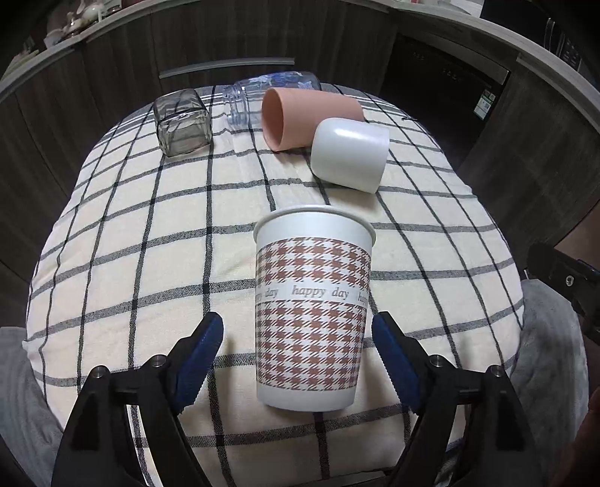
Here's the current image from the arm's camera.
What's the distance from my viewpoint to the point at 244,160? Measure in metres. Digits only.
0.229
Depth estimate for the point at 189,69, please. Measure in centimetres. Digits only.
65.0
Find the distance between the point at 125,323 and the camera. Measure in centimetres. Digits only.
13.1
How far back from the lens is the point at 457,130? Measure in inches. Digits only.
18.4
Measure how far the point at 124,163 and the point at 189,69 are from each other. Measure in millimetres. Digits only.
817
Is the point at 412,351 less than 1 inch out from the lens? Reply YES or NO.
NO.
